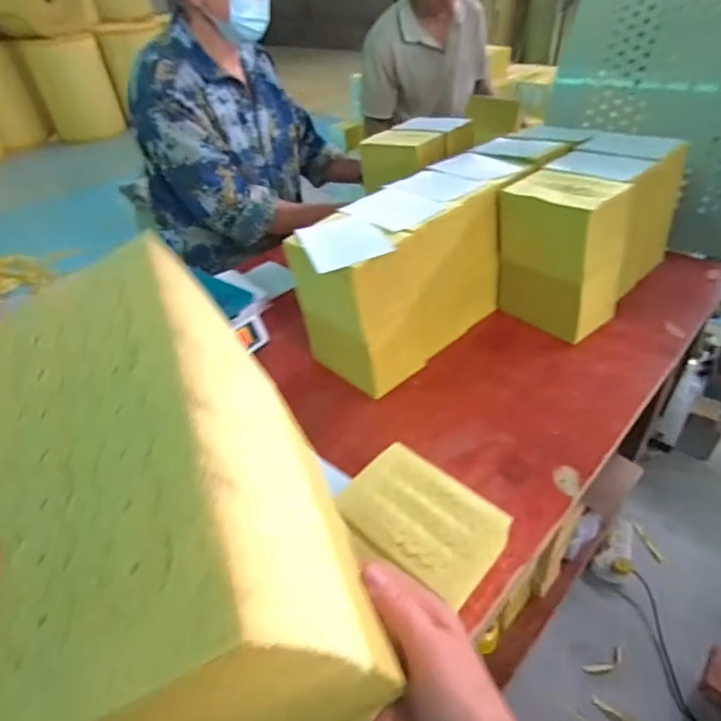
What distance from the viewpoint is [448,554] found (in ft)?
1.533

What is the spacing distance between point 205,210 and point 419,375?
621mm

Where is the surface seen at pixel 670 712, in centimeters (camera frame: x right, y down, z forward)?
(72.3, 82.0, 110.5)

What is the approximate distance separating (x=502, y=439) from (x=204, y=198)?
79.4cm

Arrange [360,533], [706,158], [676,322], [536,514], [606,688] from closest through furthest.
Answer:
[360,533], [536,514], [676,322], [706,158], [606,688]

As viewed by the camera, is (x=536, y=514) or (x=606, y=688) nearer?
(x=536, y=514)

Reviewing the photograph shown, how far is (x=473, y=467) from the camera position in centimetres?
63.4

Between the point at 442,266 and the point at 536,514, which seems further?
the point at 442,266

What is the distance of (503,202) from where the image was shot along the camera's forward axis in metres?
0.772

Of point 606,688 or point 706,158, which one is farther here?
point 606,688

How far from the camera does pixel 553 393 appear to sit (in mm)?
733

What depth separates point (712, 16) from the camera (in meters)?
0.881

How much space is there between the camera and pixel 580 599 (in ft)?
4.194

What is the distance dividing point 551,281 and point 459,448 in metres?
0.321

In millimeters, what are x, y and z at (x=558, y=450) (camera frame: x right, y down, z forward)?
(265, 121, 634)

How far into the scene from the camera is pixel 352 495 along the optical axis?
52.1cm

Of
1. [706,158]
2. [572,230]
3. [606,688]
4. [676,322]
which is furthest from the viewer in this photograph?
[606,688]

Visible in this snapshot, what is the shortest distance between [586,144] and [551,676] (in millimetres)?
1211

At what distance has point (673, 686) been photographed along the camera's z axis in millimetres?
1141

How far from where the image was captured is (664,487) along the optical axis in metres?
1.566

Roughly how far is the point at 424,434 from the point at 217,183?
0.683m

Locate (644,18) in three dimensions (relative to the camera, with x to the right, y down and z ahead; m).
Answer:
(0.560, -0.674, 0.934)

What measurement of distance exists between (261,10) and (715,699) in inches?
68.45
